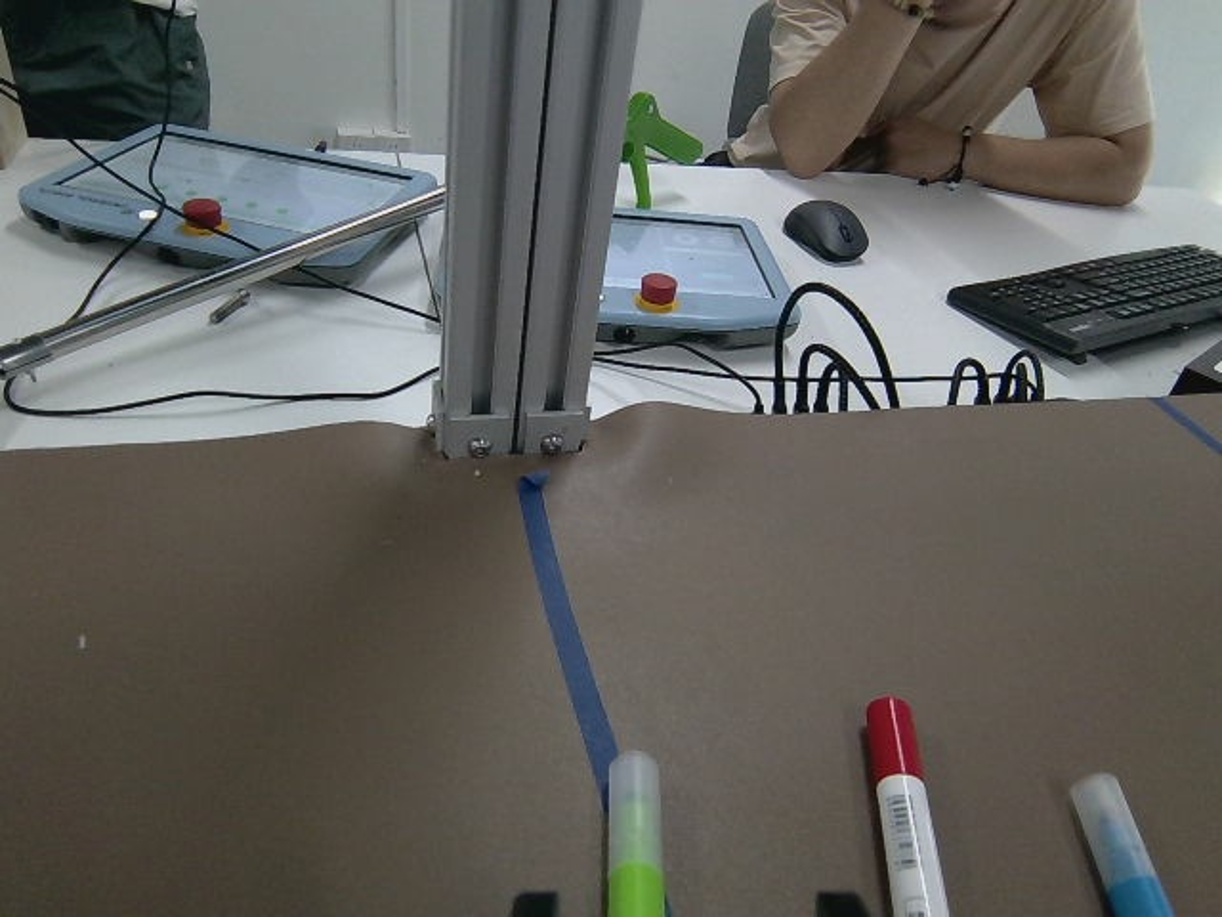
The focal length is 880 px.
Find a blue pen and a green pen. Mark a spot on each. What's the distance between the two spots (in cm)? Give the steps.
Blue pen: at (1121, 860), depth ≈ 26.7 cm
Green pen: at (634, 801), depth ≈ 26.3 cm
Offset in the image plane ≈ 15.0 cm
Depth offset = 26.7 - 26.3 = 0.4 cm
Distance = √(offset in the image plane² + depth offset²) = √(15.0² + 0.4²) = 15.0 cm
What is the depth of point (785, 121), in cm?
112.7
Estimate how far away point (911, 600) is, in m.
0.364
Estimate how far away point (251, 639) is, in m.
0.303
